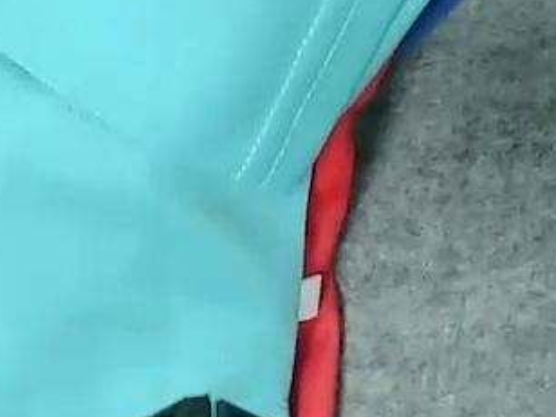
Q1. Quick one: depth of the spot at <444, 208>? Report lengths in cm.
A1. It's 24.6 cm away.

Q2. Which sits in front relative to the camera, the spot at <455, 183> or the spot at <22, 55>?
A2. It's the spot at <22, 55>.

Q3. Which is closer to the camera if you compare the spot at <114, 94> and the spot at <481, 412>?
A3. The spot at <114, 94> is closest.

